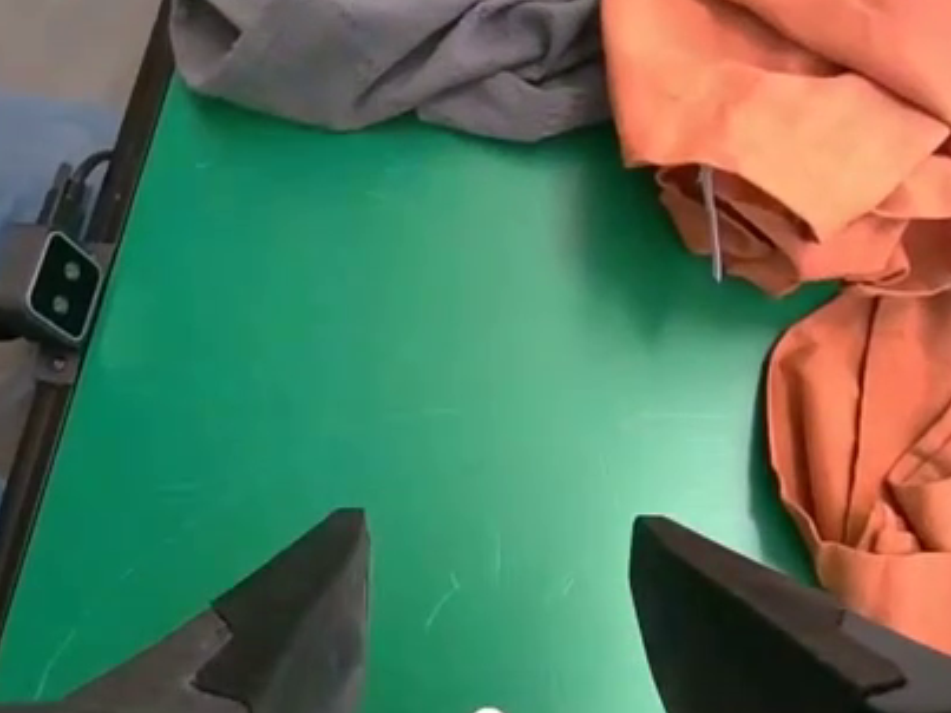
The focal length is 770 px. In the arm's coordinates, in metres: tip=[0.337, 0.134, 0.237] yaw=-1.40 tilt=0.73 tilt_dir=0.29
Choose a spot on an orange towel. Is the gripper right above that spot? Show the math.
Orange towel: pixel (876, 102)
Where the gripper would land: (522, 653)
Gap right in the picture ≈ 0.149 m
Gap up in the picture ≈ 0.206 m
Picture right, in the arm's axes = (cos(yaw), sin(yaw)) = (cos(-1.40), sin(-1.40)) = (0.170, -0.985)
Picture up, in the arm's axes = (-sin(yaw), cos(yaw)) = (0.985, 0.170)
Move = gap right * picture right + gap up * picture up = 0.149 * (0.170, -0.985) + 0.206 * (0.985, 0.170) = (0.228, -0.112) m
Goal = tip + move = (0.337, 0.134) + (0.228, -0.112) = (0.565, 0.022) m
Distance to move = sqrt(0.228^2 + (-0.112)^2) = 0.254 m
Lined up (within 0.02 m)? 0.254 >= 0.02, so no
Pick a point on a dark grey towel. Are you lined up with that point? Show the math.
Dark grey towel: pixel (340, 55)
Where the gripper would land: (522, 653)
Gap right in the picture ≈ -0.080 m
Gap up in the picture ≈ 0.282 m
Picture right, in the arm's axes = (cos(yaw), sin(yaw)) = (cos(-1.40), sin(-1.40)) = (0.170, -0.985)
Picture up, in the arm's axes = (-sin(yaw), cos(yaw)) = (0.985, 0.170)
Move = gap right * picture right + gap up * picture up = -0.080 * (0.170, -0.985) + 0.282 * (0.985, 0.170) = (0.264, 0.127) m
Goal = tip + move = (0.337, 0.134) + (0.264, 0.127) = (0.601, 0.261) m
Distance to move = sqrt(0.264^2 + 0.127^2) = 0.293 m
Lined up (within 0.02 m)? 0.293 >= 0.02, so no
